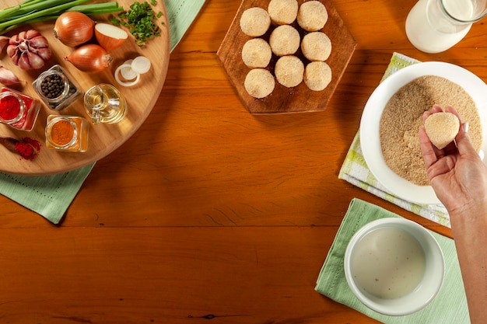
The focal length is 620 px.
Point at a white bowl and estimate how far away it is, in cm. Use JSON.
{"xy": [399, 263], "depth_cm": 96.0}
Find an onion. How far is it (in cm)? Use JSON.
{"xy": [90, 58], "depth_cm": 95.4}
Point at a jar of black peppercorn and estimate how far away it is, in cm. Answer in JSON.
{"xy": [57, 88], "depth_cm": 95.2}
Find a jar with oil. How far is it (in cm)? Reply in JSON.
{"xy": [105, 104], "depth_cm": 95.8}
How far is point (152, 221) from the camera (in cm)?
104.0
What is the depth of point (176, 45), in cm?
102.3
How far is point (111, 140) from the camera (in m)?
0.986
